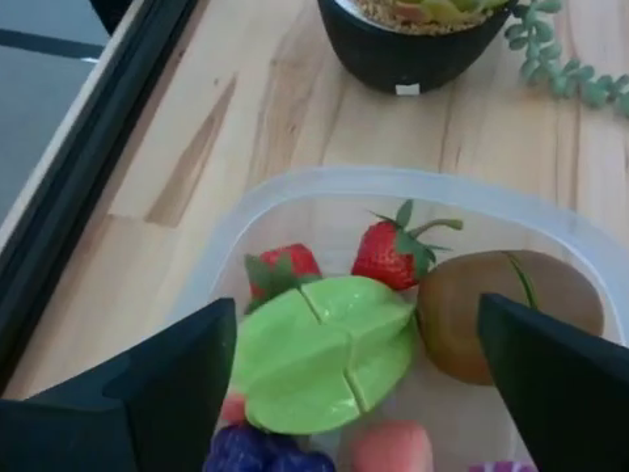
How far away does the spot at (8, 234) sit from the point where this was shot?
~8.2 inches
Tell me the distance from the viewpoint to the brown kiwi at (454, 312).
~5.9 inches
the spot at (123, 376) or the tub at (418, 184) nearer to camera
the spot at (123, 376)
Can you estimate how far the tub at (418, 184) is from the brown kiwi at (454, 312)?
~2.2 inches
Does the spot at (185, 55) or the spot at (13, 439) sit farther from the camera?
the spot at (185, 55)
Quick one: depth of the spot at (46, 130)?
~51.2 inches
